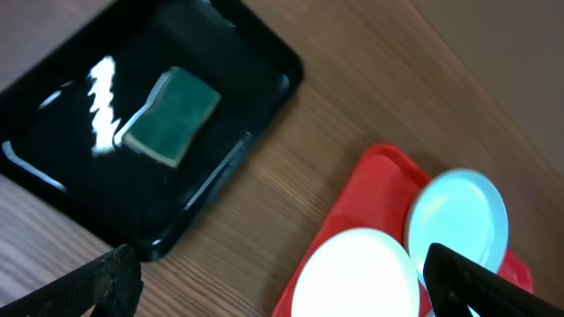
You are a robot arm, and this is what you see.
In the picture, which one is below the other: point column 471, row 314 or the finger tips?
Point column 471, row 314
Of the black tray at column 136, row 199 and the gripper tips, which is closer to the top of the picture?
The black tray at column 136, row 199
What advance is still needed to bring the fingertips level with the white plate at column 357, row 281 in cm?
Around 19.0 cm
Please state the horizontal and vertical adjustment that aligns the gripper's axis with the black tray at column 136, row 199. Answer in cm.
Left 14.7 cm, down 9.0 cm
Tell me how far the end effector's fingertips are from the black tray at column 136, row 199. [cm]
Around 24.1 cm
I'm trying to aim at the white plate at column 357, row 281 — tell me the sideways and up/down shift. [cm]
Right 9.7 cm, down 23.0 cm
